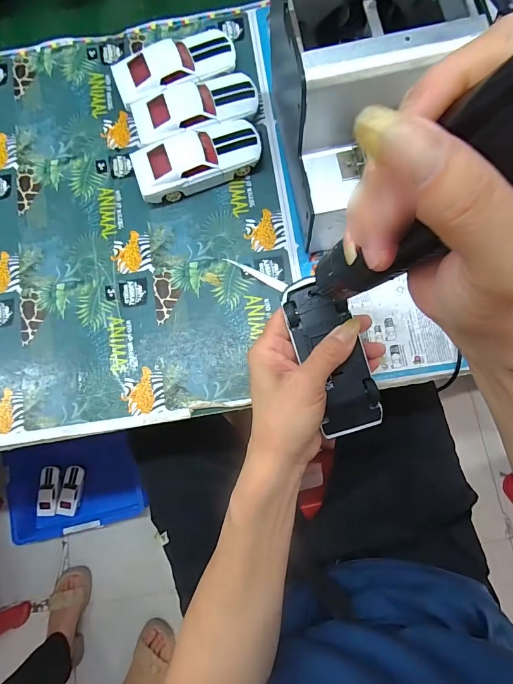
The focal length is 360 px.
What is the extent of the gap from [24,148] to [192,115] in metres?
0.200

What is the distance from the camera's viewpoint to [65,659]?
902 mm

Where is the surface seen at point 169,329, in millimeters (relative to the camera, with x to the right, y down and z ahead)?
(-87, -12, 361)

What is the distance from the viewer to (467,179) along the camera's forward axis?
0.099 metres

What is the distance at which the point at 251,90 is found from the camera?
37.7 cm

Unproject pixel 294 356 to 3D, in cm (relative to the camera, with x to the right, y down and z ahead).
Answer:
(3.1, 1.2, 29.3)

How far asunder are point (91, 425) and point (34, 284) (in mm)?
162

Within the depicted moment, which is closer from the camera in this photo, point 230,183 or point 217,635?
point 217,635

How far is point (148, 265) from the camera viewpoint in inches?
14.70

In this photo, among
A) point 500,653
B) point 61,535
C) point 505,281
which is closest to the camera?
point 505,281

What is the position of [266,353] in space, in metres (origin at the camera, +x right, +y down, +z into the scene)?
(0.008, 0.009, 0.285)

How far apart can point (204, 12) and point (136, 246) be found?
291mm

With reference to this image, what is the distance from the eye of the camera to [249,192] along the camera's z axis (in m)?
0.380

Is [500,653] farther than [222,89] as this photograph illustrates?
No

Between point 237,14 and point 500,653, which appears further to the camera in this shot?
point 237,14

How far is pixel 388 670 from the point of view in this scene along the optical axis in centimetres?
29.0

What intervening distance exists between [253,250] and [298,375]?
16.7 centimetres

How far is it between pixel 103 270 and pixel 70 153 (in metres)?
0.143

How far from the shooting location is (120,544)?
1.097 metres

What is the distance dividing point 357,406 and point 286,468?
7.6cm

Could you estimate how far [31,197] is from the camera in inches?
15.55

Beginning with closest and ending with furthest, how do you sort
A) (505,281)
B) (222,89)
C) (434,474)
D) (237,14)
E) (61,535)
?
(505,281) → (222,89) → (237,14) → (434,474) → (61,535)

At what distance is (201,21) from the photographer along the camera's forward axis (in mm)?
416
